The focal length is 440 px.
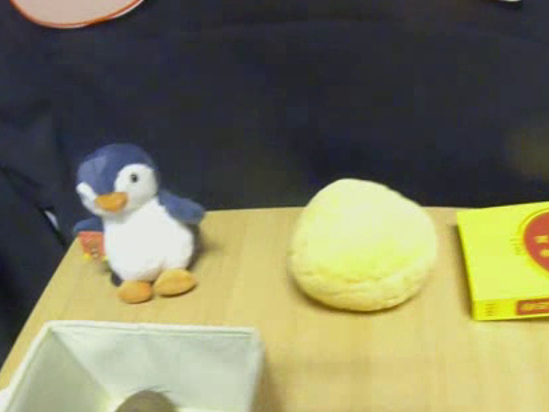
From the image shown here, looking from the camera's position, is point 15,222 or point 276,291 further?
point 15,222

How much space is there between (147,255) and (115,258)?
1.73 inches

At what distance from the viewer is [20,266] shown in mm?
838

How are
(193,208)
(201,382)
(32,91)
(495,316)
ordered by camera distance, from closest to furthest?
(201,382), (495,316), (193,208), (32,91)

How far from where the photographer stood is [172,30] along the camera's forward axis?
62.3 cm

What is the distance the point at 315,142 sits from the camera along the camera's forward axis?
0.702 m

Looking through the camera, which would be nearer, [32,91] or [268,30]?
[268,30]

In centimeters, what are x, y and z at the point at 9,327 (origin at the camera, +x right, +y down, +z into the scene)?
(-58.7, 28.9, 81.0)

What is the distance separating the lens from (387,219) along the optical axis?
1.489 ft

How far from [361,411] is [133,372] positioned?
0.225 m

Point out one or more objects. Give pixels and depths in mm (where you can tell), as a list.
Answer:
- yellow bun-shaped cushion (361, 246): 439 mm
- plush penguin (139, 231): 509 mm
- open storage box (243, 390)

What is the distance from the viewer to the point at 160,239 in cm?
51.8

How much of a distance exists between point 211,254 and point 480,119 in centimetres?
47.8

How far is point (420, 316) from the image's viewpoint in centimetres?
47.3

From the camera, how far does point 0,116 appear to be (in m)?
0.757

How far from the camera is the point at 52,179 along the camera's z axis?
844mm

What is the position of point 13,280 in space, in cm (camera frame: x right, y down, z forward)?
(-57.5, 16.8, 83.7)

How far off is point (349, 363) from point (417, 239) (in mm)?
165
